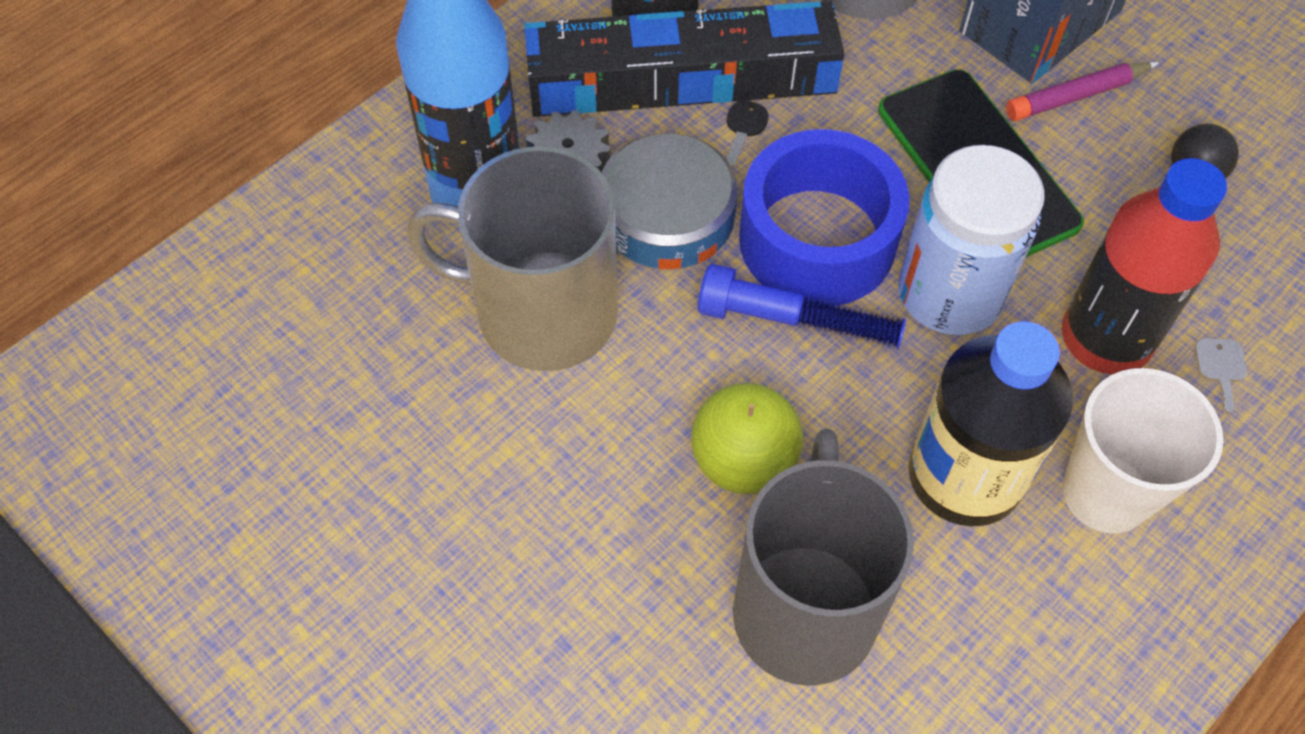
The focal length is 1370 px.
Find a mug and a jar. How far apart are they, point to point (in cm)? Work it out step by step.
Mug: pixel (534, 232), depth ~ 82.8 cm
Jar: pixel (970, 238), depth ~ 74.0 cm
Difference in the image plane ~ 24.3 cm
Depth difference = 82.8 - 74.0 = 8.8 cm
Distance = sqrt(difference in the image plane**2 + depth difference**2) = sqrt(24.3**2 + 8.8**2) = 25.8 cm
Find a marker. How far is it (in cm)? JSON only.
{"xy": [1075, 89], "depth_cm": 90.3}
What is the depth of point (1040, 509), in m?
0.771
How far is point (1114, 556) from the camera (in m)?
0.757
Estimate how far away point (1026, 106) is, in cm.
89.6
